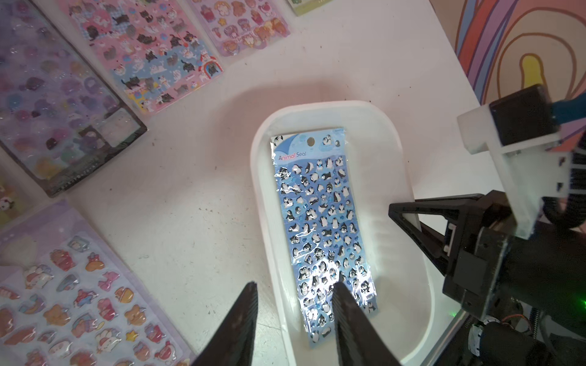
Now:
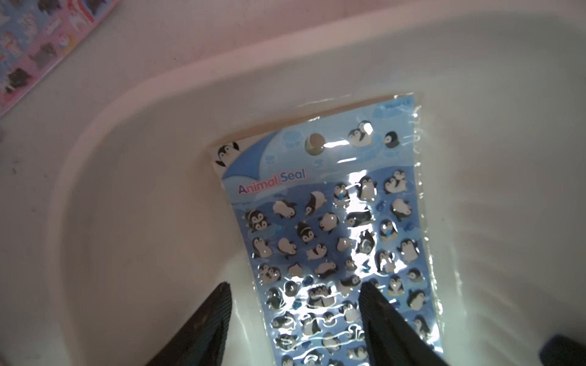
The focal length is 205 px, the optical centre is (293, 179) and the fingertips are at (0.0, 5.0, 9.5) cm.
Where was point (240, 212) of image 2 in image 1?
[278, 168]
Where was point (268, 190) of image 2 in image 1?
[291, 159]
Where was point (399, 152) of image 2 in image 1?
[340, 148]
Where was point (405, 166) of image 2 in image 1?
[342, 154]
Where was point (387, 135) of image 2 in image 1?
[336, 141]
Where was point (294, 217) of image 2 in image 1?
[300, 173]
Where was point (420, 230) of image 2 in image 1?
[349, 182]
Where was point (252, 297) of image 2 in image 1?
[279, 217]
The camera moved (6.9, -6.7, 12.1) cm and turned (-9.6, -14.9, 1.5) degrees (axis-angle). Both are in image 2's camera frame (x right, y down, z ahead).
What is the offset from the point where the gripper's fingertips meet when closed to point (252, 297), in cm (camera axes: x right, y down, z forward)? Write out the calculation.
Same point in image 1: (279, 217)
Lens distortion: small
Corrected for the turn = (279, 217) rotated by (9.6, 14.9, -1.5) degrees = (333, 182)
Parallax in y = 182 - 297 = -115 px
Pixels from centre = 182 - 179 = 3 px
Depth = (focal length × move down - pixels from centre × move ahead) / parallax = (205 × (-6.7) - 3 × 12.1) / (-115) = (-1373.5 - 36.3) / (-115) = -1409.8 / (-115) = 12.3 cm
Right of the camera ≈ -2.4 cm
Down from the camera ≈ 6.6 cm
From the fingertips = (right, down, depth) - fingertips = (-2.4, 6.6, 12.3) - (0.0, 5.0, 9.5) = (-2.4, 1.6, 2.8) cm
If I closed now, would that point be between the fingertips? no
